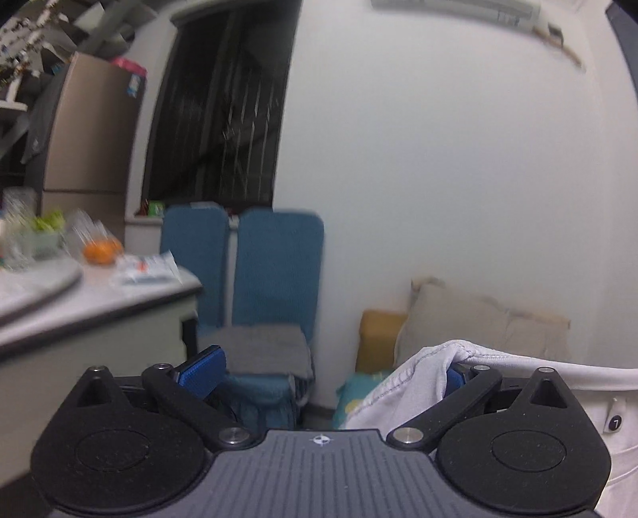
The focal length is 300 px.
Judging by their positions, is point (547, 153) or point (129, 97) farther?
point (129, 97)

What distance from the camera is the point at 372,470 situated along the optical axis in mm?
49

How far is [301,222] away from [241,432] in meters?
1.097

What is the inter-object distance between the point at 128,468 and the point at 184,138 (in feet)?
5.561

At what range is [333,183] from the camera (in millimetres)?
1108

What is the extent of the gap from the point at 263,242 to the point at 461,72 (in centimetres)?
109.6

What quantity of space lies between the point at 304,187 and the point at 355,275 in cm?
40.1

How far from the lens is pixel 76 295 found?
1.132ft

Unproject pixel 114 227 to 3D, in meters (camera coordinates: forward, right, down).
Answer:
(1.360, -1.172, -0.284)

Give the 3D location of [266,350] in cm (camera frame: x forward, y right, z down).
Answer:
(99.3, -19.1, 24.9)

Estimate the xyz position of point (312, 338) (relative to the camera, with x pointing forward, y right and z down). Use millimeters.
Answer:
(1179, -41, 245)

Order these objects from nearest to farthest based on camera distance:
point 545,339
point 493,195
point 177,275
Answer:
point 177,275, point 545,339, point 493,195

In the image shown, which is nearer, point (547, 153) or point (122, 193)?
point (547, 153)

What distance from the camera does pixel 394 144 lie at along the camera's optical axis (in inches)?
40.30

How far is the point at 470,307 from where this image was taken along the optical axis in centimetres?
91.4

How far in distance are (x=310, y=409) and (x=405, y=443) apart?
4.435 feet

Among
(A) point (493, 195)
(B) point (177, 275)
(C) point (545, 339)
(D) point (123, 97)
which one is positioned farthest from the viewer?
(D) point (123, 97)

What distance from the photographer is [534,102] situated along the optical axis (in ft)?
2.726

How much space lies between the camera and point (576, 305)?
89.3cm

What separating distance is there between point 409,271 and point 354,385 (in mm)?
458

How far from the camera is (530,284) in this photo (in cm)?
94.6

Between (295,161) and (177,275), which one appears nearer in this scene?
(177,275)

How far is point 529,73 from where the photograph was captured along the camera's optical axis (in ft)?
2.641
